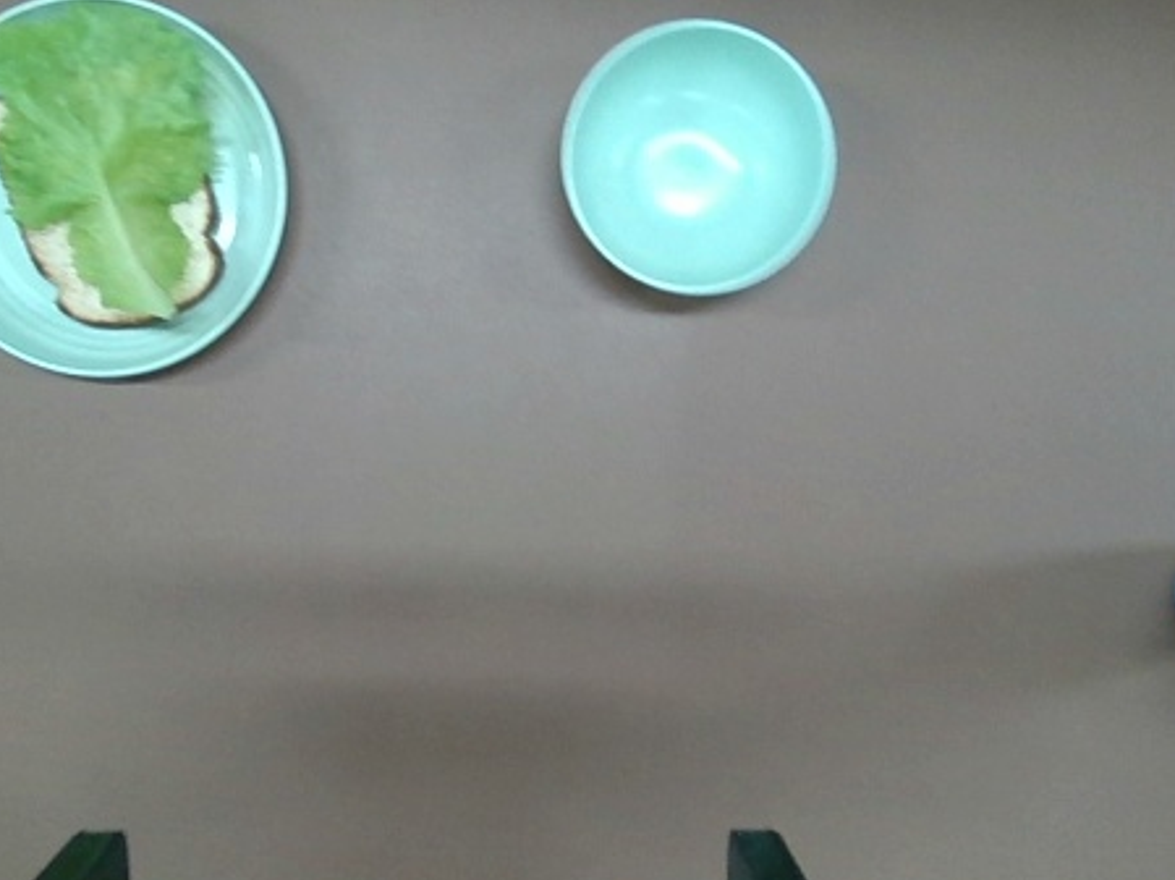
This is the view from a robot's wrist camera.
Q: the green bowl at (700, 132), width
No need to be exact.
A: 14 centimeters.
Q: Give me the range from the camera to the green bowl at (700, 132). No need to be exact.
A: 54 centimeters.
